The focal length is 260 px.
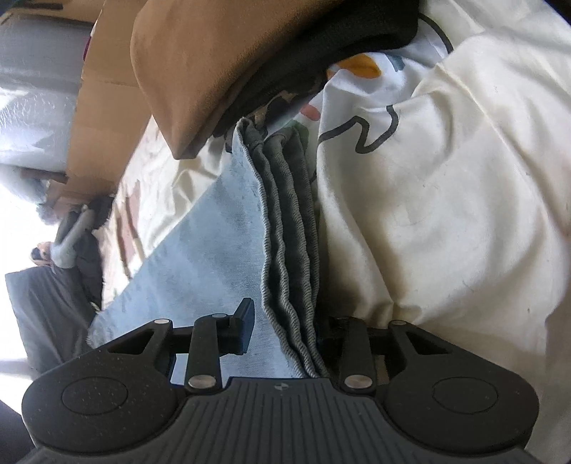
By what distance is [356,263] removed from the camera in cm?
11.7

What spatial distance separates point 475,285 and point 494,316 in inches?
0.59

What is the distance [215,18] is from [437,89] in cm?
13.8

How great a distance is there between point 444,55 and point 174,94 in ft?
0.623

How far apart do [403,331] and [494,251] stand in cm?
4.5

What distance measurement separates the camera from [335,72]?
13.2 cm

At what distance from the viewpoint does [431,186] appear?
10.5 centimetres

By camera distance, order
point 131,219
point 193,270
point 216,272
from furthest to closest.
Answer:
point 131,219 → point 193,270 → point 216,272

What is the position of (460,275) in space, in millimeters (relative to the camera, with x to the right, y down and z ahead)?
(67, 13, 84)

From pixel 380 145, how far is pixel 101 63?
571 mm

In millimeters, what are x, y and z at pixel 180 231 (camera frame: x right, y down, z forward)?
(-101, -9, 248)

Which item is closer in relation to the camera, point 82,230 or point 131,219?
point 131,219

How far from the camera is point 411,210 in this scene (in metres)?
0.111

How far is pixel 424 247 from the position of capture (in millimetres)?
102

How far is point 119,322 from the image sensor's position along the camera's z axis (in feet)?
1.697

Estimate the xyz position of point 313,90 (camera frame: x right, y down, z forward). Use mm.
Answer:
(19, -92, 144)

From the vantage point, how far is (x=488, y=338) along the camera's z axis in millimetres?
74

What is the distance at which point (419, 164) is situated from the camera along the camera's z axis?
11.0cm

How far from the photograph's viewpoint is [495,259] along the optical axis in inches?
2.86

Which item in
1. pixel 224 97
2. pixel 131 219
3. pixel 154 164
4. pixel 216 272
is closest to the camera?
pixel 224 97

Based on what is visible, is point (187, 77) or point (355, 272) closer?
point (355, 272)

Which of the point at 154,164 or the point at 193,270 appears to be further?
the point at 154,164

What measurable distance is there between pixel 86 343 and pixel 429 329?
116.0 cm
